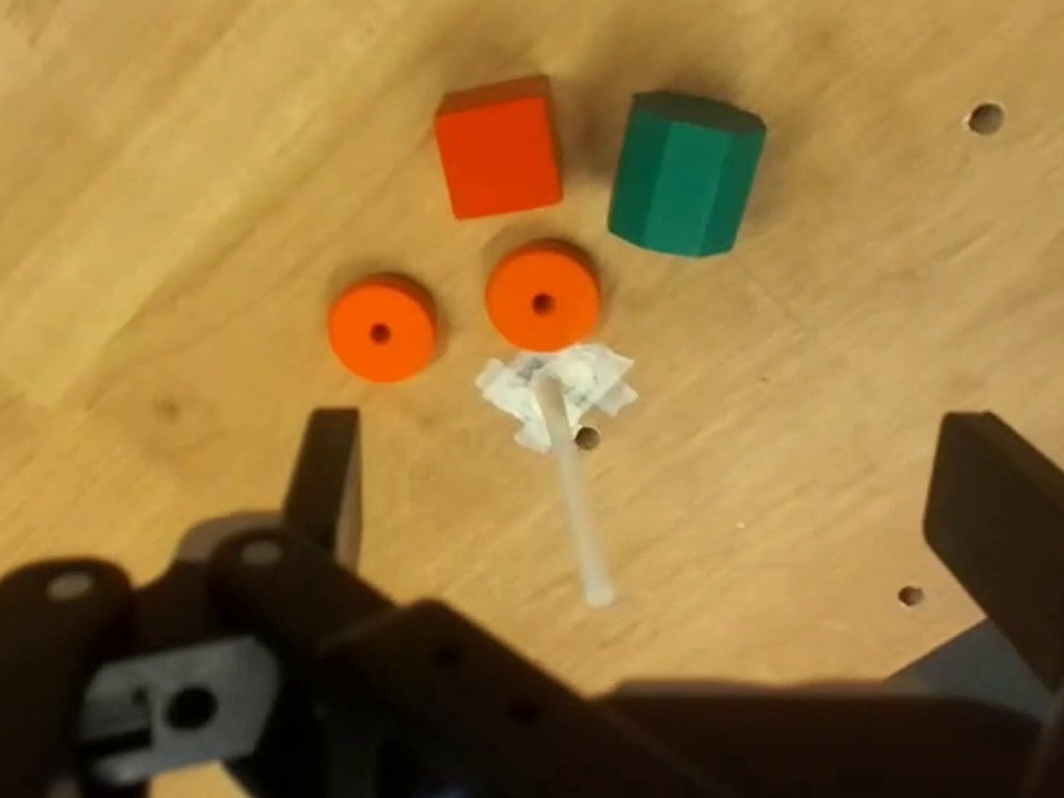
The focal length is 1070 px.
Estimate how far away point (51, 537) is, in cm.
42.3
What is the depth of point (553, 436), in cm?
35.8
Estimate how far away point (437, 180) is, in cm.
34.1
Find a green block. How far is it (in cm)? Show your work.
Position in the image: (695, 139)
Opposite edges: (620, 161), (749, 190)
Apparent size = √((749 - 620)² + (190 - 161)²) = 132 px
True size ≈ 3.6 cm
Distance from the camera = focal length × true size / apparent size = 1070 × 3.6 / 132 = 29.2 cm
